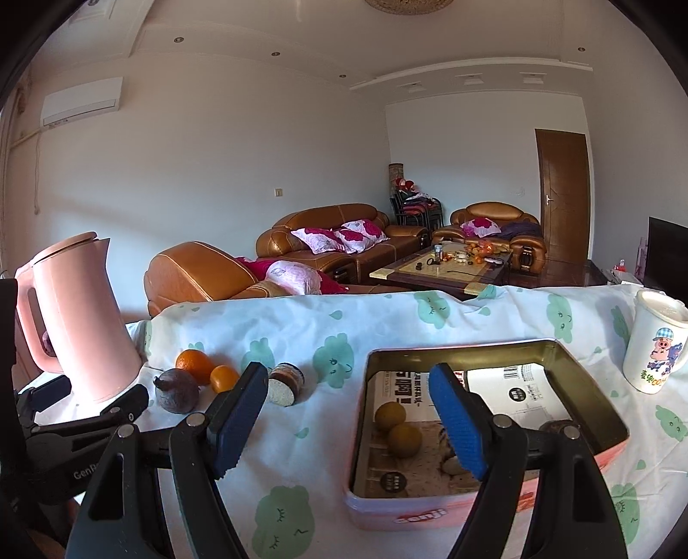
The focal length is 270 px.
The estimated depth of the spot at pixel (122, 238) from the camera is 153.2 centimeters.
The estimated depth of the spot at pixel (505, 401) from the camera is 20.5 centimeters.
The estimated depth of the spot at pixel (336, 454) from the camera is 18.0 centimeters.
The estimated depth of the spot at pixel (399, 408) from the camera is 20.2 centimeters.
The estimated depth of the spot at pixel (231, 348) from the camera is 29.9 centimeters.
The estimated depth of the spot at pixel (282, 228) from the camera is 258.9 centimeters.
